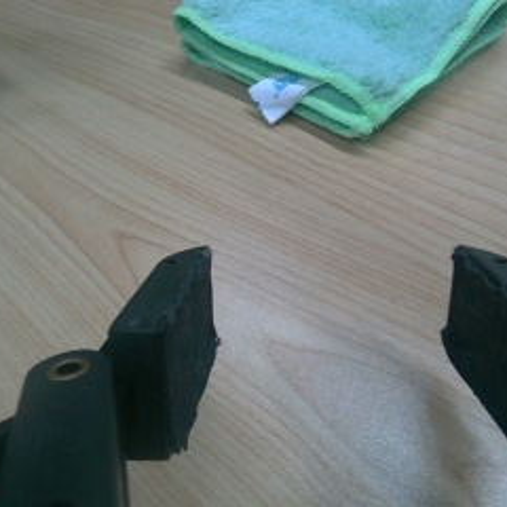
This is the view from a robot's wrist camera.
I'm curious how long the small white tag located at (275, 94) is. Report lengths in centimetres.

about 2.2 cm

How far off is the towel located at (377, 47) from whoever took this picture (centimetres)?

about 19.8 cm

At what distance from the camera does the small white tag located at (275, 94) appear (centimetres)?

about 19.3 cm

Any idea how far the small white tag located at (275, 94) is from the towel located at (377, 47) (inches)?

about 1.9 in

